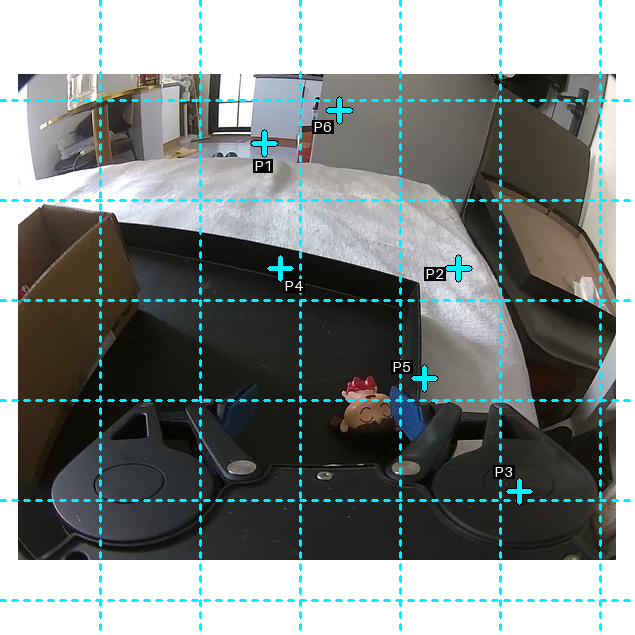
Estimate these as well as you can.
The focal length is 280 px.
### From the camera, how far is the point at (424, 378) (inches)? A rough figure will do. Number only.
8

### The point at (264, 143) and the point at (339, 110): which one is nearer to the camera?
point at (339, 110)

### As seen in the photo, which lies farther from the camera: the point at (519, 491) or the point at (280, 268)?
point at (280, 268)

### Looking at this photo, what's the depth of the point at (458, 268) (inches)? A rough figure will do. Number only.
13

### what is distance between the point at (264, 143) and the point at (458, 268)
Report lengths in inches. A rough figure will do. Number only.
105

